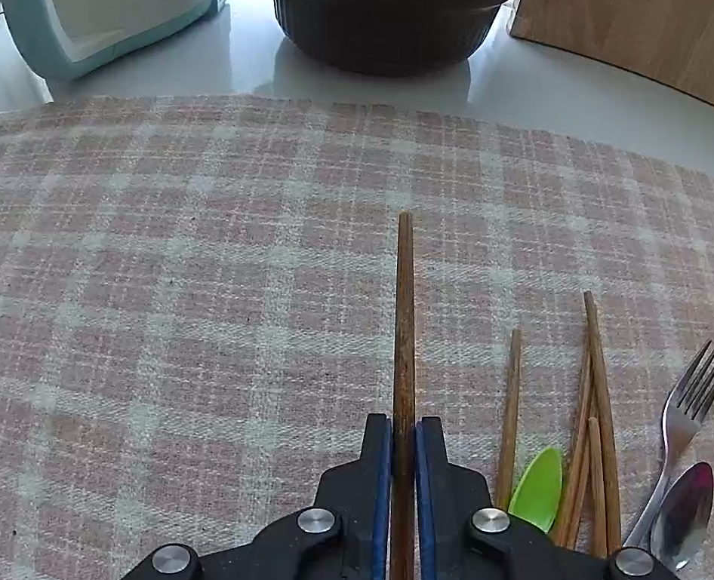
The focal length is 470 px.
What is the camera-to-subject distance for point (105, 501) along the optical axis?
14.6cm

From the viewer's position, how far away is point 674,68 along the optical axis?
1.044 ft

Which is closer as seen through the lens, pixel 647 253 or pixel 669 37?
pixel 647 253

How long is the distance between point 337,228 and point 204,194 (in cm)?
6.9

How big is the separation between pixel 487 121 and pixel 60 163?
256 mm

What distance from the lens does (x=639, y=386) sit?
18.5 centimetres

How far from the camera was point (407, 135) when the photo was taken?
247 mm

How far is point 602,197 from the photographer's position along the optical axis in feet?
0.791

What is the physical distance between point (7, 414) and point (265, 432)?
0.393 feet

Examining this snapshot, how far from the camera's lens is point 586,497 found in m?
0.160

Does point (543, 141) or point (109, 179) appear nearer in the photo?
point (109, 179)

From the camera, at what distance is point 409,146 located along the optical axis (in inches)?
9.57

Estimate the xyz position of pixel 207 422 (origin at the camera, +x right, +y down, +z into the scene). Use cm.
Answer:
(-5.8, 5.0, 16.6)

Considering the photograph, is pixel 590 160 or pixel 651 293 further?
pixel 590 160

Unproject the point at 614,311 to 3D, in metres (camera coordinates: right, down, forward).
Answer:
(0.126, 0.010, 0.204)

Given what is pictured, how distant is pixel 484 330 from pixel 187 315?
0.126 meters

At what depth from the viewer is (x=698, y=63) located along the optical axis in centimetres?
30.7

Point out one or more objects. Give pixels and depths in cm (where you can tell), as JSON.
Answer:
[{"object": "black pot", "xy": [390, 16], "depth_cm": 22.5}, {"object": "single chopstick", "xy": [404, 363]}, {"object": "checked cloth", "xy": [133, 258], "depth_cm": 19.7}]
